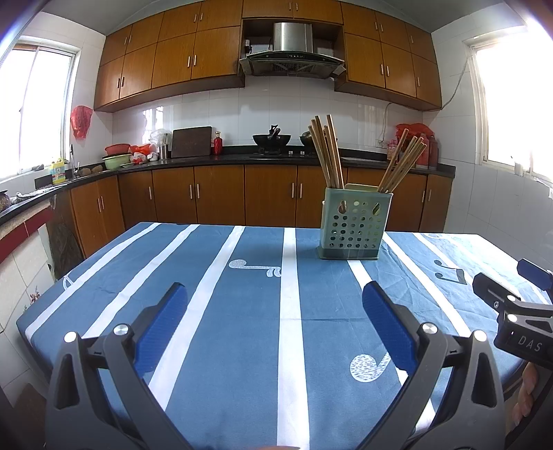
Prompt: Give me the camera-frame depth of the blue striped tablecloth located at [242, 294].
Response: Around 31.1 centimetres

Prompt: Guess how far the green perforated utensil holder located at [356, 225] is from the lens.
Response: Around 39.2 centimetres

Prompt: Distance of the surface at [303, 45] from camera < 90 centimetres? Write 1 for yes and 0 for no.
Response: 0

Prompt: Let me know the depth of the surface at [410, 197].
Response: Around 156.3 centimetres

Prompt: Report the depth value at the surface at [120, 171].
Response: Around 143.6 centimetres

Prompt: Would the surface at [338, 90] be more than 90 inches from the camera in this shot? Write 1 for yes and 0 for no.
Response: 0

